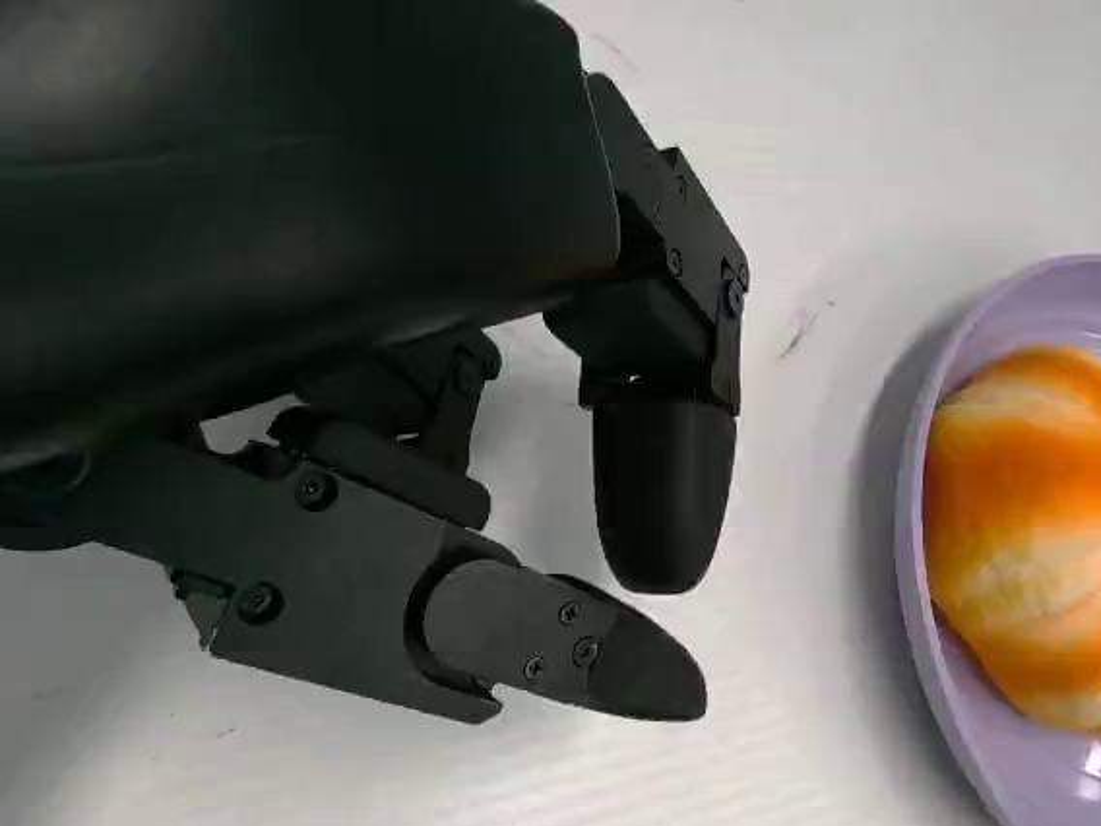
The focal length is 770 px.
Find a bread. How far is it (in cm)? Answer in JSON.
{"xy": [1053, 456], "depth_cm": 17.9}
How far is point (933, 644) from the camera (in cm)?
18.3
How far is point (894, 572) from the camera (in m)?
0.213
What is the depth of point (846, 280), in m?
0.230
